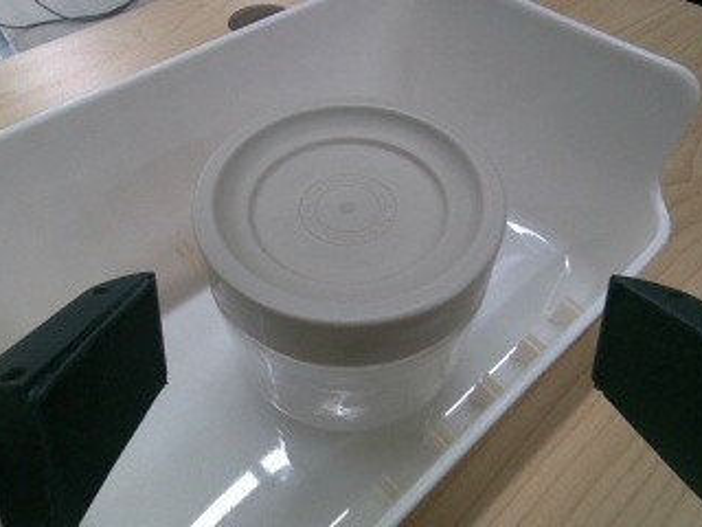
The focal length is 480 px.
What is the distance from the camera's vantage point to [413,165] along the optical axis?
0.132m

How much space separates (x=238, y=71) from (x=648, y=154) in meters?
0.150

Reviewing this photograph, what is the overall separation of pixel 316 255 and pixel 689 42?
35.5 cm

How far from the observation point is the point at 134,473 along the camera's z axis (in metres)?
0.166

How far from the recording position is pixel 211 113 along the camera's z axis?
0.576ft

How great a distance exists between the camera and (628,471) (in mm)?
166

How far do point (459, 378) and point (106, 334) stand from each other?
5.69 inches

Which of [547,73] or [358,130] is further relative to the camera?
[547,73]

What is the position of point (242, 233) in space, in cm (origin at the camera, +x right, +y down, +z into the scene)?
(-2.7, -0.7, 11.6)

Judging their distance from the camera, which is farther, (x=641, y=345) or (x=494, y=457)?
(x=494, y=457)

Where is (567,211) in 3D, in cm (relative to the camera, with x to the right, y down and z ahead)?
(9.4, -2.2, 20.8)

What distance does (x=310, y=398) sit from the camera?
5.73 inches

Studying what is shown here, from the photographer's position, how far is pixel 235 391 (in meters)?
0.183

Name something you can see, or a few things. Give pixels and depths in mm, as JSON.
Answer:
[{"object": "jar", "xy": [349, 258], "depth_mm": 114}, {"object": "cream lid", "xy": [347, 220], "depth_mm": 121}]

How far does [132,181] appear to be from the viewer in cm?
16.9

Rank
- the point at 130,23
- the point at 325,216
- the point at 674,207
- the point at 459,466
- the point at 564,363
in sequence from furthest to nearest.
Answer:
the point at 130,23, the point at 674,207, the point at 564,363, the point at 459,466, the point at 325,216

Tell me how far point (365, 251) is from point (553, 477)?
0.114 metres

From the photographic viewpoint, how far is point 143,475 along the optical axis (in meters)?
0.166
